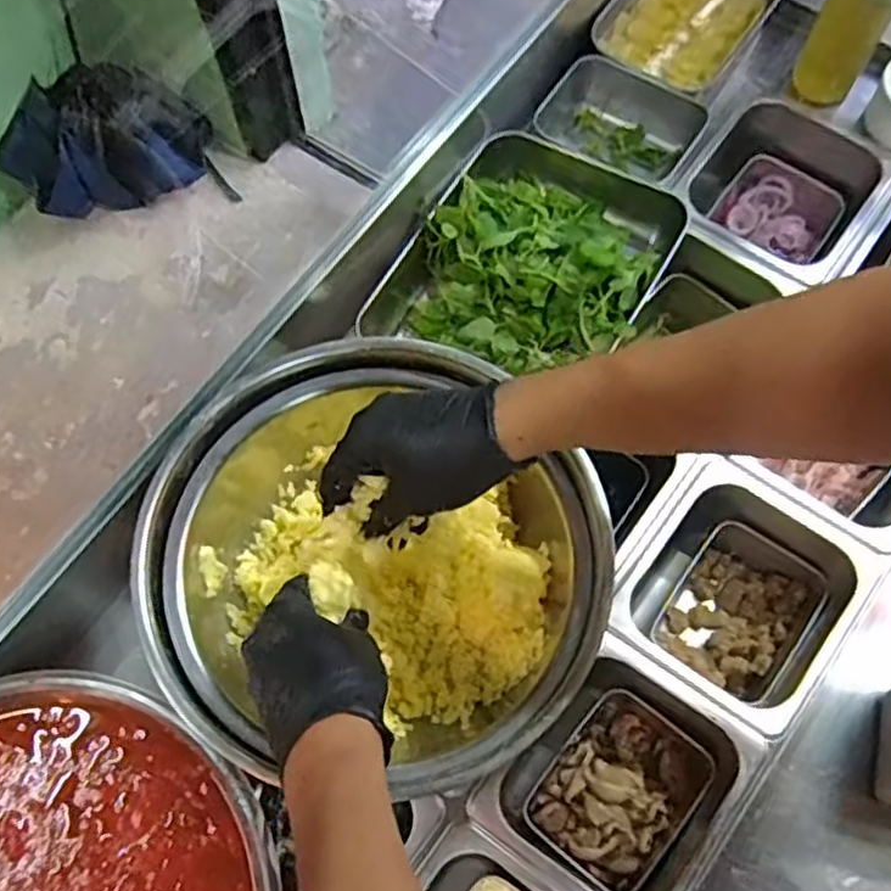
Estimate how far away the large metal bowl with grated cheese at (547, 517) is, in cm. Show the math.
Edges: (128, 566), (614, 566)
Actual span ≈ 34.7 cm
Span in pixels = 614 − 128 = 486 px
Focal length ≈ 770 px
Depth = focal length × actual span ÷ span in pixels = 770 × 34.7 ÷ 486 = 55.0 cm
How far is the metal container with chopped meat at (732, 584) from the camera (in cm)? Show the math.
Edges: (803, 502), (685, 686)
Actual span ≈ 18.2 cm
Span in pixels = √((803 − 685)² + (686 − 502)²) = 219 px
Depth = focal length × actual span ÷ span in pixels = 770 × 18.2 ÷ 219 = 64.0 cm
